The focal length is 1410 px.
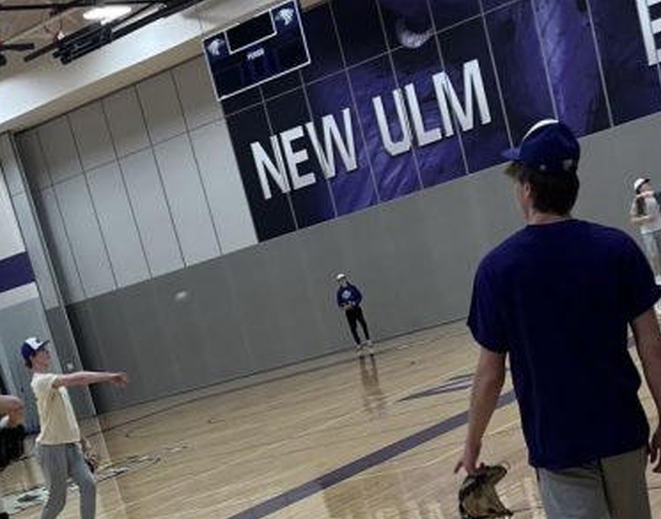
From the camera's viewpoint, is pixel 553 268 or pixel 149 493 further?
pixel 149 493

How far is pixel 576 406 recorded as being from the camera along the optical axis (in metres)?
4.32

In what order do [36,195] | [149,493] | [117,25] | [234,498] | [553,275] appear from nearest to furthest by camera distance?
[553,275] < [234,498] < [149,493] < [117,25] < [36,195]

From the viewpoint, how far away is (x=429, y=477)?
34.2 ft

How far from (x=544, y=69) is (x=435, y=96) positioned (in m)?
2.33

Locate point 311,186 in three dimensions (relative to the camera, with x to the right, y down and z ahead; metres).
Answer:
(-0.41, -1.48, 29.05)

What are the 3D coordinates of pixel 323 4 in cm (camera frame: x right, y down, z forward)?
(-16, -509, 2849)

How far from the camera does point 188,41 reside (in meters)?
28.0

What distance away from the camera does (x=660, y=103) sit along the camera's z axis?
974 inches

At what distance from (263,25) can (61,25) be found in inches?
265

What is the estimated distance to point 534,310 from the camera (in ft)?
14.2

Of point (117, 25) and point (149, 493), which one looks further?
point (117, 25)

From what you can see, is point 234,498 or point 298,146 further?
point 298,146

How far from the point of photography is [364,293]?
2852cm

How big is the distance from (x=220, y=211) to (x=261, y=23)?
8005 mm

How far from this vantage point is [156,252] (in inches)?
1234

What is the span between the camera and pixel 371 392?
18.5 metres

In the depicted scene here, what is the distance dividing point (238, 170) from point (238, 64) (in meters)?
6.83

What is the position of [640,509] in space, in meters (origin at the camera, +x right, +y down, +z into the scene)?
(0.95, 0.77, 4.43)

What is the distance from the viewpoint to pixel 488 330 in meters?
4.45

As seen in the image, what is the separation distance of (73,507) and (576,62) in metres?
14.1

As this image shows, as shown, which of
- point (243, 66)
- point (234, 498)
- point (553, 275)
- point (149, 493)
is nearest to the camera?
point (553, 275)

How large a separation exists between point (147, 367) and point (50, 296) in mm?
2813
